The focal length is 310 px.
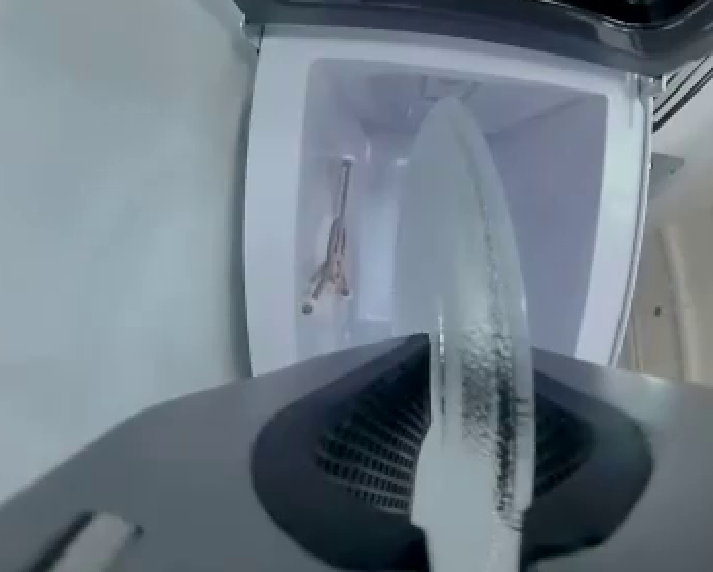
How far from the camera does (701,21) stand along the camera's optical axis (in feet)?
0.133

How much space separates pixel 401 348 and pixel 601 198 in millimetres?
142

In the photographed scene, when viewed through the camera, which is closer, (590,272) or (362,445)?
(362,445)

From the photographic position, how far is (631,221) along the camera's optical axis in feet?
0.443

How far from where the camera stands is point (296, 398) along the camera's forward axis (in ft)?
0.291

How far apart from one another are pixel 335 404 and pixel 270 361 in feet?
0.437

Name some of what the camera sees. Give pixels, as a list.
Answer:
- clear glass turntable plate (467, 330)

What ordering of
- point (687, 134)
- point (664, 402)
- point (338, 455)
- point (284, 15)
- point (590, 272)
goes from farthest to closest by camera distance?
point (687, 134)
point (590, 272)
point (284, 15)
point (338, 455)
point (664, 402)

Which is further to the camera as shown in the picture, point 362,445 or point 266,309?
point 266,309

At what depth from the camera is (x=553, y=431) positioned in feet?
0.230

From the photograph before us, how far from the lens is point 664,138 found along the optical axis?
2.052 meters

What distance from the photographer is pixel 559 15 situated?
0.073 meters

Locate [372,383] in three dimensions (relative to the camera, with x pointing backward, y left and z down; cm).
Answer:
(-9.1, -0.4, 2.8)

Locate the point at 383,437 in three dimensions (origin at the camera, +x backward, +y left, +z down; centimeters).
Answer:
(-9.9, -0.6, 4.7)

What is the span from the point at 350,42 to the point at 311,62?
2.3cm

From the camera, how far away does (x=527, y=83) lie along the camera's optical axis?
12.5 cm

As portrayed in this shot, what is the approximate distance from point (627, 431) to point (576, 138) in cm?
18.5

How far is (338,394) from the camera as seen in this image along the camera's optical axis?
0.288 ft
